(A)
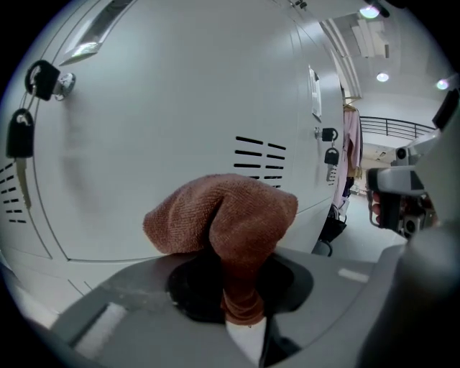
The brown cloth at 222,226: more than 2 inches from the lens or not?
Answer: yes
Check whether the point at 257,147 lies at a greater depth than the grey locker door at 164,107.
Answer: yes
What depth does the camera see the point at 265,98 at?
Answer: 3.5 inches
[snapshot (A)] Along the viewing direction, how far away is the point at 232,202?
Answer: 2.6 inches
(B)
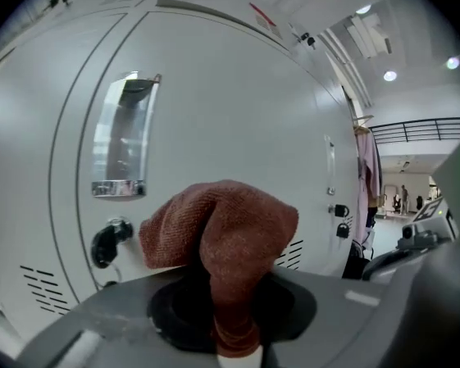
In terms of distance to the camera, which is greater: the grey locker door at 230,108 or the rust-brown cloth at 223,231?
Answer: the grey locker door
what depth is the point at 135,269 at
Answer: 2.9 inches
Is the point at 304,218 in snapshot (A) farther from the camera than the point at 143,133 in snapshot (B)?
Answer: yes
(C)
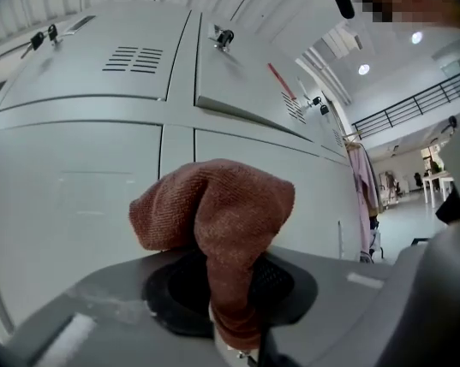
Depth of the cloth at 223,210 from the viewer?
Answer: 2.8 inches
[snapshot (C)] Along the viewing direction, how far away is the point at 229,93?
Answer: 5.8 inches
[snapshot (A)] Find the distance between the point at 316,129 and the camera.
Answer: 5.8 inches
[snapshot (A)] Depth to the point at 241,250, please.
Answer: 2.5 inches
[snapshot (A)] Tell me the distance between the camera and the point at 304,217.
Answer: 7.7 inches
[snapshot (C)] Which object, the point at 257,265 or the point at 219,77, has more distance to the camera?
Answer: the point at 219,77
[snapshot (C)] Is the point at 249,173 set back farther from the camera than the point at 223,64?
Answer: no
